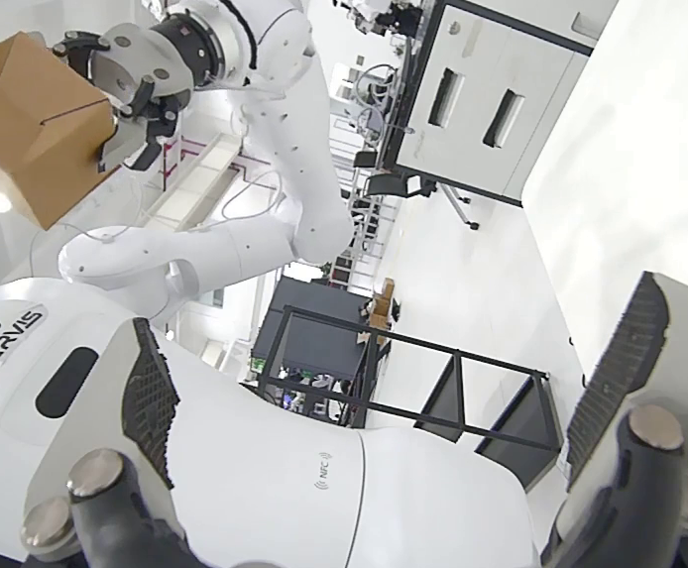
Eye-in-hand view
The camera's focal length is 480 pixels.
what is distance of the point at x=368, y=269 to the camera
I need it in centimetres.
600.3 cm
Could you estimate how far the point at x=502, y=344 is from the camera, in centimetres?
254.1 cm
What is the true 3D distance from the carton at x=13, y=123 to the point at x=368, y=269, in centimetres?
570.5 cm
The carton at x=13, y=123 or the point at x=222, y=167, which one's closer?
The carton at x=13, y=123
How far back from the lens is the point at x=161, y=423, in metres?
0.107 m
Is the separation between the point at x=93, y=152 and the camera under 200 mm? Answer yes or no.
No
